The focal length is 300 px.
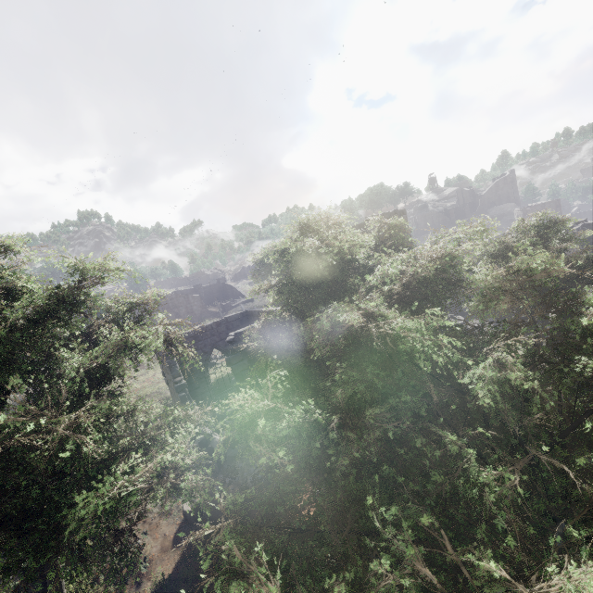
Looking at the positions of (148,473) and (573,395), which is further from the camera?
(148,473)

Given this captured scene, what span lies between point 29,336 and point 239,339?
24.2 ft

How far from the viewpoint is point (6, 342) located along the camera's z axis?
5453mm

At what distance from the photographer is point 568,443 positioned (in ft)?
12.5

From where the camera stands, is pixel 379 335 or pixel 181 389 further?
pixel 181 389

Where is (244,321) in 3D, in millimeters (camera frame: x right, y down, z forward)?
(-3333, 1563, 18875)

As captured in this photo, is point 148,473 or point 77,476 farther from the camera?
point 148,473

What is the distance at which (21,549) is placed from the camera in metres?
4.57

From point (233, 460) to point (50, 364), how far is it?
773 cm

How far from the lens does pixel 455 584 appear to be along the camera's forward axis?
2.48 metres

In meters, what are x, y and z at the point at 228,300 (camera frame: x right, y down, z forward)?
(-12.40, 0.76, 53.97)

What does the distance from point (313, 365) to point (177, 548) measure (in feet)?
22.7

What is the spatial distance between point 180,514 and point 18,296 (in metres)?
8.37

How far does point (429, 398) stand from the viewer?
3721 millimetres

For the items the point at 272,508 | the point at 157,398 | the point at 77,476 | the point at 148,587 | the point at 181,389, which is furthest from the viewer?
the point at 157,398

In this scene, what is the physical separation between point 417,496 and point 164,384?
2186 centimetres

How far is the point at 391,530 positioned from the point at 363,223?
22.6 m

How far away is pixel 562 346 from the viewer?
13.2 feet

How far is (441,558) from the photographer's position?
269 centimetres

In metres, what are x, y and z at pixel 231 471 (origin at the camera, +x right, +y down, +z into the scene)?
(-2.45, 6.55, 11.12)

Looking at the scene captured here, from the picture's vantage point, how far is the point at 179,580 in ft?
26.4

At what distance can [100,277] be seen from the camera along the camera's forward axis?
260 inches

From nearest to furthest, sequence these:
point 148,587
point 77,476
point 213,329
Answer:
point 77,476 → point 148,587 → point 213,329
